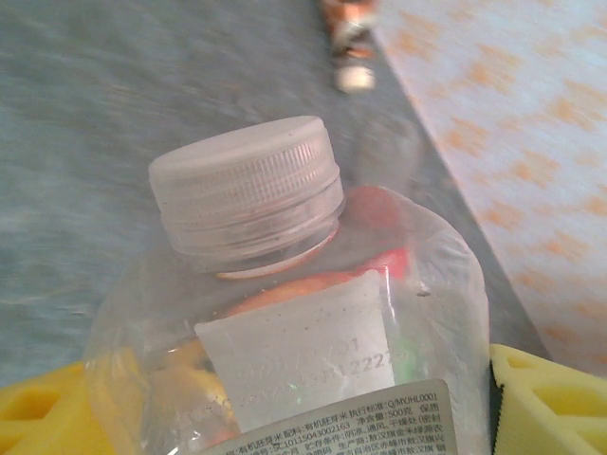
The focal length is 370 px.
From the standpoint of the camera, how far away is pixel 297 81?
1.171 ft

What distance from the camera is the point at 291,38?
356 millimetres

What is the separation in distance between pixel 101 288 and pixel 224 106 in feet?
0.548

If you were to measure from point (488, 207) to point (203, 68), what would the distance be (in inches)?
17.41

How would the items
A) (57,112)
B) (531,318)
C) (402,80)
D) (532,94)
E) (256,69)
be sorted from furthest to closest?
(531,318), (402,80), (532,94), (256,69), (57,112)

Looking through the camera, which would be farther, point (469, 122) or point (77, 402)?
point (469, 122)

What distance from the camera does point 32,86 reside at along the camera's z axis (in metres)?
0.223

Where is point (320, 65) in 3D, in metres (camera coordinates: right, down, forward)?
(0.022, -0.165, 0.378)

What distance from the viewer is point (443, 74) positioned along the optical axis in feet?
1.449

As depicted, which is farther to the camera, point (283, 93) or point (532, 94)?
point (532, 94)

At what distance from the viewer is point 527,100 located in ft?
1.359

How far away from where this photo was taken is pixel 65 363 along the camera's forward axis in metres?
0.224

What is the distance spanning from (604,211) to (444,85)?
253 mm

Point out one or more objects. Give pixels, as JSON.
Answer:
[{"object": "clear bottle", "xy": [285, 313]}]

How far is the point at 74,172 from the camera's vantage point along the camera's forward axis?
23.4cm

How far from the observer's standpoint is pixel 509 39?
15.01 inches

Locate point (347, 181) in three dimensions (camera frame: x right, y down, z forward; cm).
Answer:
(5.1, -4.9, 39.1)

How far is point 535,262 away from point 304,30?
48.2cm
